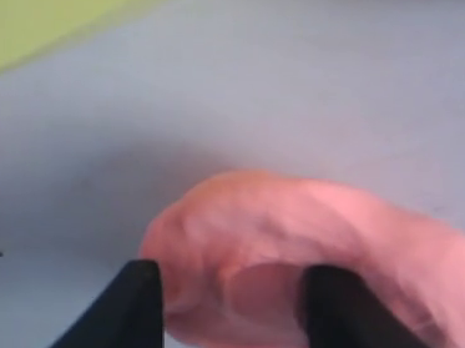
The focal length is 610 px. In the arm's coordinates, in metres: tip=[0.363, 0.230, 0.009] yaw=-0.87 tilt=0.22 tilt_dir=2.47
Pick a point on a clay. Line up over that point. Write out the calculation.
Clay: at (333, 235)
Where the gripper would land: (239, 306)
Error right in the picture ~ 0.016 m
Error up in the picture ~ 0.018 m
Picture right, in the arm's axes = (cos(yaw), sin(yaw)) = (cos(-0.87), sin(-0.87)) = (0.645, -0.764)
Picture up, in the arm's axes = (-sin(yaw), cos(yaw)) = (0.764, 0.645)
Move = error right * picture right + error up * picture up = 0.016 * (0.645, -0.764) + 0.018 * (0.764, 0.645) = (0.024, -0.001) m
Goal = tip + move = (0.363, 0.230) + (0.024, -0.001) = (0.387, 0.229) m
Distance to move = sqrt(0.024**2 + (-0.001)**2) = 0.024 m
Already lined up (within 0.02 m)? 0.024 >= 0.02, so no
